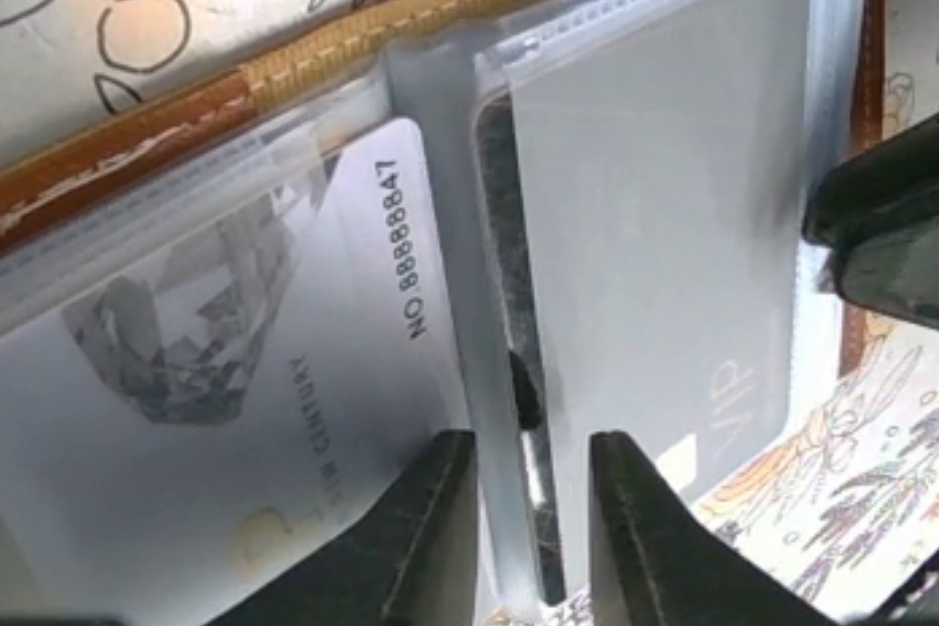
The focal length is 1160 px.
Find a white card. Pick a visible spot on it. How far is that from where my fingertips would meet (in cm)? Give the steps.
Where the fingertips would meet: pixel (536, 439), depth ≈ 14.9 cm
White card: pixel (192, 416), depth ≈ 11.7 cm
Forward = object depth - fingertip depth = 11.7 - 14.9 = -3.2 cm
Right of the fingertips ≈ -3.4 cm
Down from the fingertips ≈ -0.6 cm
Total distance = √(forward² + right² + down²) = √((-3.2)² + (-3.4)² + (-0.6)²) = 4.7 cm
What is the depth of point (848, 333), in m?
0.218
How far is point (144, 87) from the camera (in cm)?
11.0
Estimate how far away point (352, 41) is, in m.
0.121
